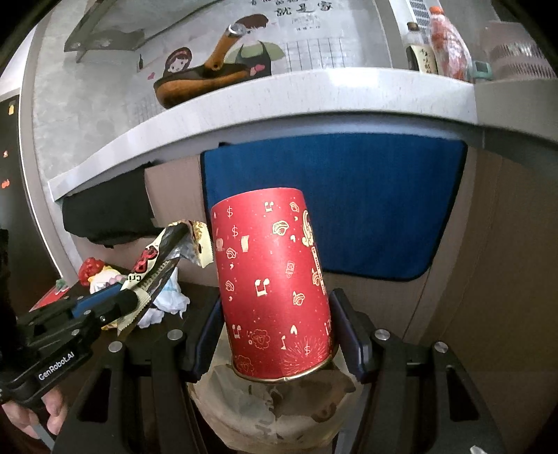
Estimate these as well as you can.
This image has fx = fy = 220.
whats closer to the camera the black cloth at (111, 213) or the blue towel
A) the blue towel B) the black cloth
A)
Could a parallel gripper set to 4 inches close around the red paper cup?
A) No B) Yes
B)
